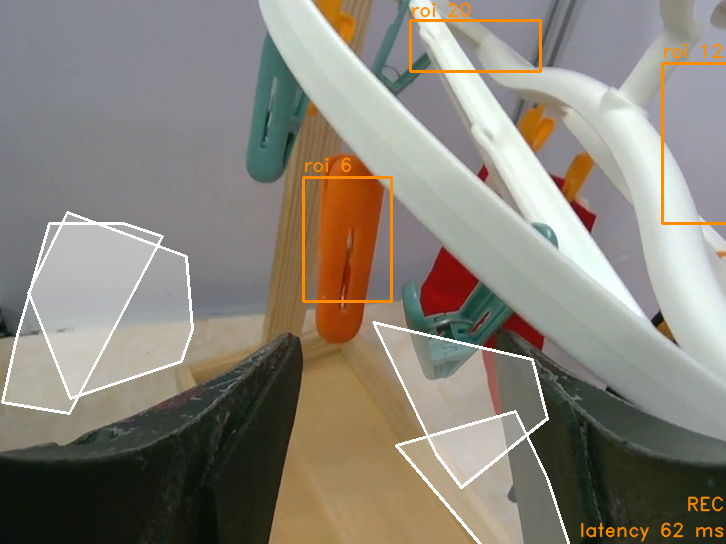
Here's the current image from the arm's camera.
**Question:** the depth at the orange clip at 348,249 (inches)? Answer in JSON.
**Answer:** {"estimate_in": 6.1}

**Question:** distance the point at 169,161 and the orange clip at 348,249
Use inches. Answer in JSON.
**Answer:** {"estimate_in": 22.0}

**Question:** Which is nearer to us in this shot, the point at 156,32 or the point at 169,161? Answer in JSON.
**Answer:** {"estimate": "point at 156,32"}

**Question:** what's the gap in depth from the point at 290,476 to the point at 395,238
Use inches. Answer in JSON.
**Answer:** {"estimate_in": 10.6}

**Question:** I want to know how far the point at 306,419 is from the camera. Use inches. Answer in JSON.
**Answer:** {"estimate_in": 24.6}

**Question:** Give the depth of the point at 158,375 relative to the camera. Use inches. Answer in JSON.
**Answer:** {"estimate_in": 25.8}

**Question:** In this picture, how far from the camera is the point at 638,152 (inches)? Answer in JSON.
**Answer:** {"estimate_in": 7.5}

